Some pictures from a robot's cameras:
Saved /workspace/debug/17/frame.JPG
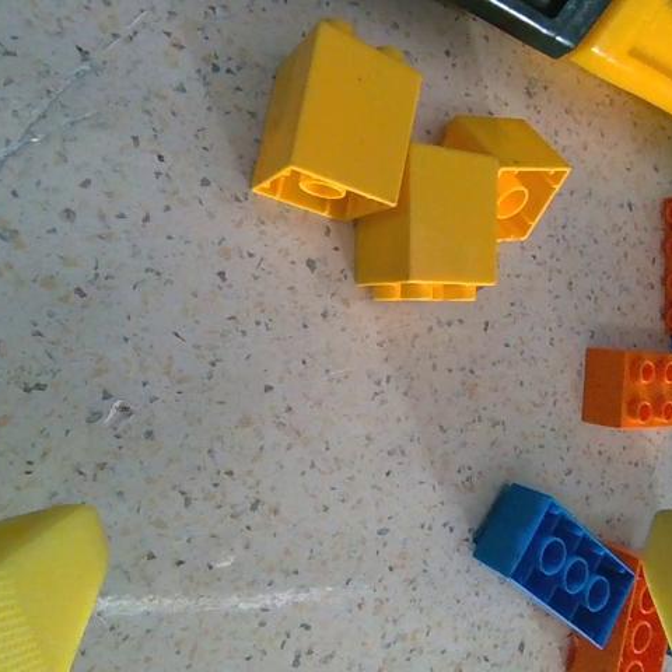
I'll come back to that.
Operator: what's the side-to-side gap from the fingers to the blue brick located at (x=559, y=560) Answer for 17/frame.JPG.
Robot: Right: 2.6 inches
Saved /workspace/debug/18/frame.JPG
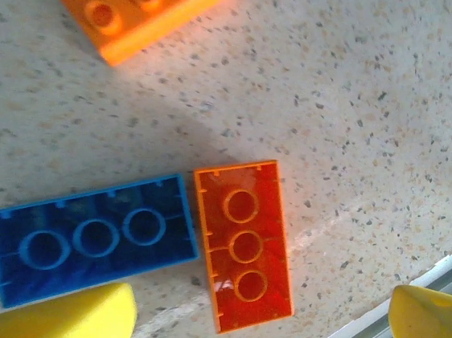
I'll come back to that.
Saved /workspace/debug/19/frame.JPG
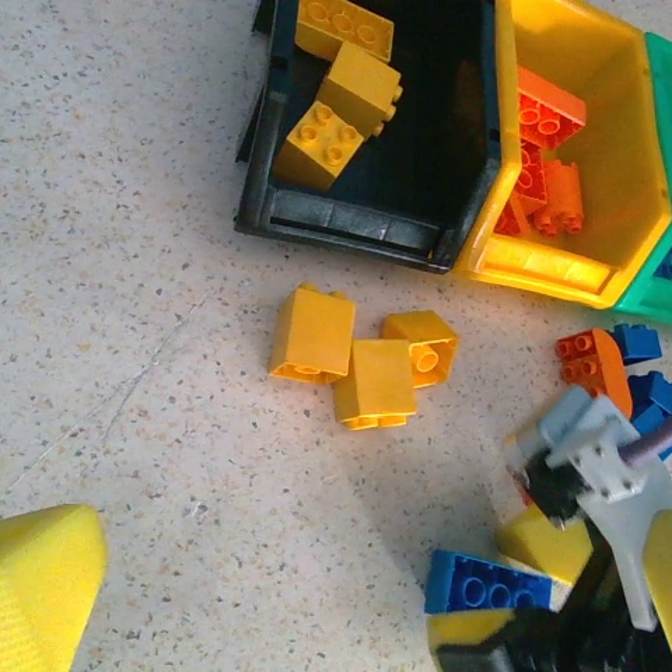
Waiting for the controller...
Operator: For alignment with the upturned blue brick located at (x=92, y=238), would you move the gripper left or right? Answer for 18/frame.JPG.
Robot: Left
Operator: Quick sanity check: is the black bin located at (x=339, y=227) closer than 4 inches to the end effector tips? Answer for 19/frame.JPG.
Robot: No
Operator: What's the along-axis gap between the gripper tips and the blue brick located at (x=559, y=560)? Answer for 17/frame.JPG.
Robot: 2.8 inches
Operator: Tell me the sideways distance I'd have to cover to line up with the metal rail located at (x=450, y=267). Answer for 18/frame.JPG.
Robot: Right: 4.2 inches
